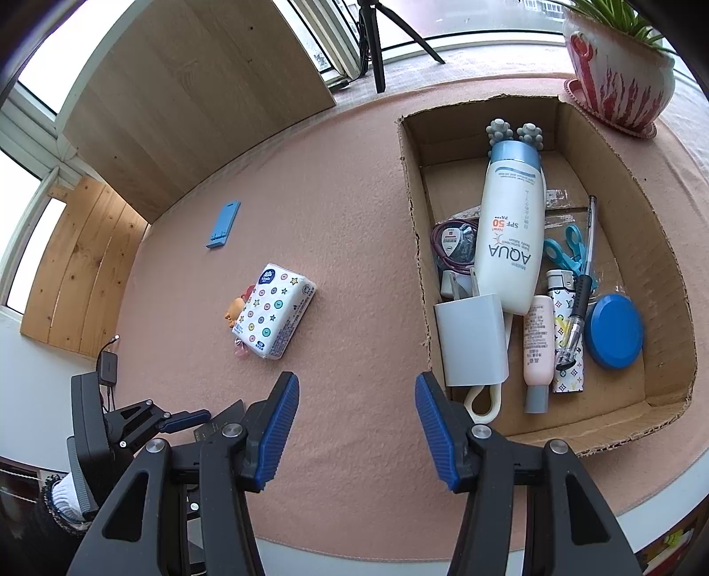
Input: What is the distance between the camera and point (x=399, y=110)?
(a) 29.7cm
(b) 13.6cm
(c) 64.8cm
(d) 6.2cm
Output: (a) 29.7cm
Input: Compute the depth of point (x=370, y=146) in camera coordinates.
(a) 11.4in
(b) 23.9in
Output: (a) 11.4in
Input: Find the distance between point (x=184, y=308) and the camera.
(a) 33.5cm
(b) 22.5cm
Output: (a) 33.5cm
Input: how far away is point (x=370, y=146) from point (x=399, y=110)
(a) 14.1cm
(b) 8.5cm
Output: (b) 8.5cm
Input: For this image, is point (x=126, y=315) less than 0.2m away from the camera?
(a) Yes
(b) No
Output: (b) No
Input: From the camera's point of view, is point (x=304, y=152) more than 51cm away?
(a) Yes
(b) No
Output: (b) No
